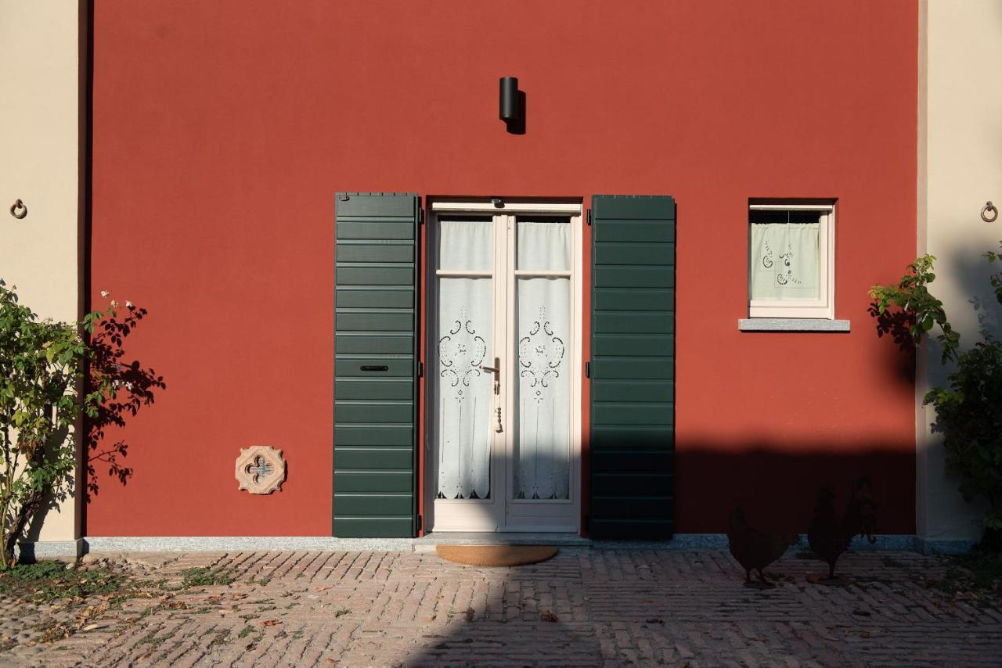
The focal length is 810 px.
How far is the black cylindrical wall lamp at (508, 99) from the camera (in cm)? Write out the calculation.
Opposite edges: (508, 76), (508, 122)
Real span ≈ 31.8 cm
Apparent span = 122 − 76 = 46 px
Depth = focal length × real span ÷ apparent span = 810 × 31.8 ÷ 46 = 560.0 cm
